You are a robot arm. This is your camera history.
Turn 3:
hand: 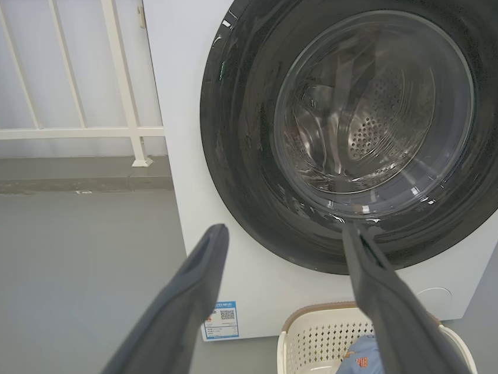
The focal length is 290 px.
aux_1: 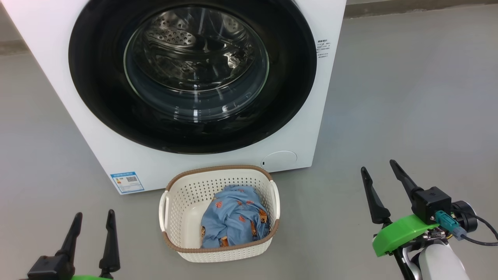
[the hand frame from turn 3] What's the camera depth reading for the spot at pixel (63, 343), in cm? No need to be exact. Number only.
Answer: 67
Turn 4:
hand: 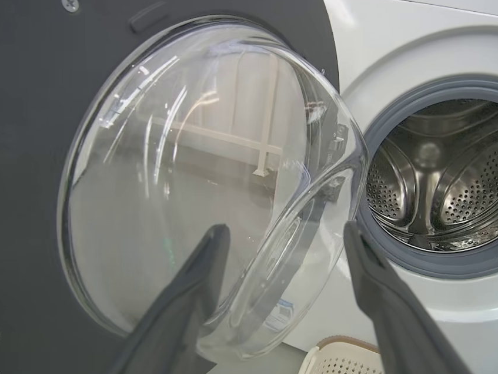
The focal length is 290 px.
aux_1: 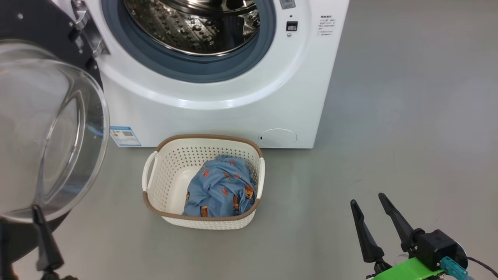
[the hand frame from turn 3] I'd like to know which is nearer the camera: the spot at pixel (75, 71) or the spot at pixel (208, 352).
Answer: spot at pixel (208, 352)
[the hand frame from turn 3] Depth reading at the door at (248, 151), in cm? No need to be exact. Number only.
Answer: 41
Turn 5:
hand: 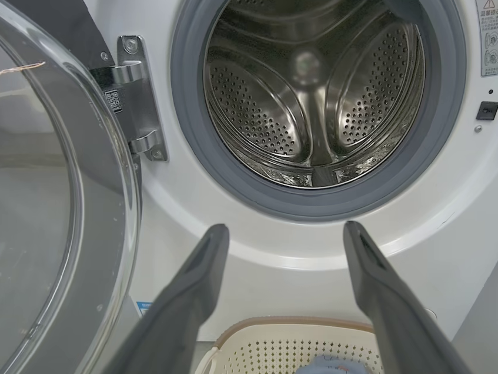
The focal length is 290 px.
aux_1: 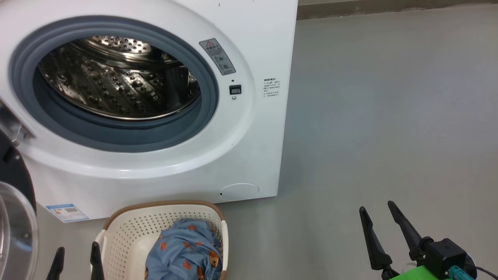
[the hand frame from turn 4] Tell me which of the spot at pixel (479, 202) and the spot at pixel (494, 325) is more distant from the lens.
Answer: spot at pixel (479, 202)
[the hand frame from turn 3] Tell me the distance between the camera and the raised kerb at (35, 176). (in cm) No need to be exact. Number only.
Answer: 127
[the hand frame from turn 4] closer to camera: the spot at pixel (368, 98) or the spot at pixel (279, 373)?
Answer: spot at pixel (368, 98)
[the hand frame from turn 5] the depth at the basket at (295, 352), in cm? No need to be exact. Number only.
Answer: 47
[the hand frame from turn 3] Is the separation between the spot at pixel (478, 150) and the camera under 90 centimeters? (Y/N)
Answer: Y
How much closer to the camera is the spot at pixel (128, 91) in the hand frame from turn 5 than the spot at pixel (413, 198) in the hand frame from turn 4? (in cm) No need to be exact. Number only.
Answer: 40
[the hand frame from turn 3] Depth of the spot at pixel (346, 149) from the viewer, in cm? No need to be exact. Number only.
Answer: 46
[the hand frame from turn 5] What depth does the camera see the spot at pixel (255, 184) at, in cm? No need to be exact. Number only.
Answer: 39
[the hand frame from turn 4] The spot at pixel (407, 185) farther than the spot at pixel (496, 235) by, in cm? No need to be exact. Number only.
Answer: 29
